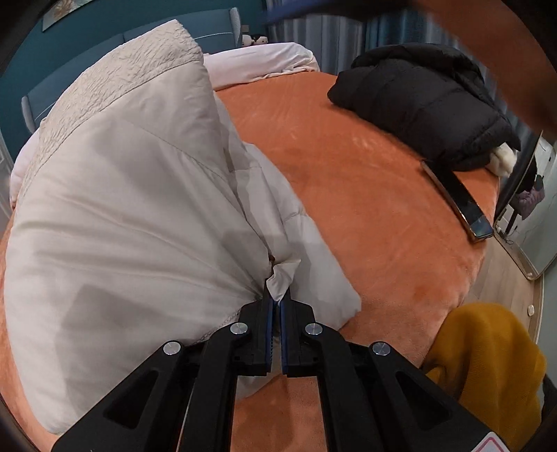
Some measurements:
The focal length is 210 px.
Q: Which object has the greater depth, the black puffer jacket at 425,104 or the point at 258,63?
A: The point at 258,63.
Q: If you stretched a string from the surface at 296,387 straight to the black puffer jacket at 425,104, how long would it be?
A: ~46.7 cm.
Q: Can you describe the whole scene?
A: This is a bedroom with a bed covered in orange fabric, and a large cream-coloured cloth item is at the gripper in the foreground. A black puffy item and a dark phone lie near the right edge of the bed, with a mustard-yellow cloth below them. A pale pillow, curtains and a teal wall are in the background.
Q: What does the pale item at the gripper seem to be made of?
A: It seems to be made of a smooth, soft woven fabric.
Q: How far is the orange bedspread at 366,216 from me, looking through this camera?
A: ~23.0 cm.
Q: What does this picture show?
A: A pale, bulky piece of fabric is held up by dark gripper fingers over a bed with an orange cover, with a black puffy item and a phone lying nearby.
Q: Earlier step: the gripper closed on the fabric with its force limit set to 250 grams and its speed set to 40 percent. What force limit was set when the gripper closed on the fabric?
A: The force limit was set to 250 grams.
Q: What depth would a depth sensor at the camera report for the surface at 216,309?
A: ~8.9 cm.
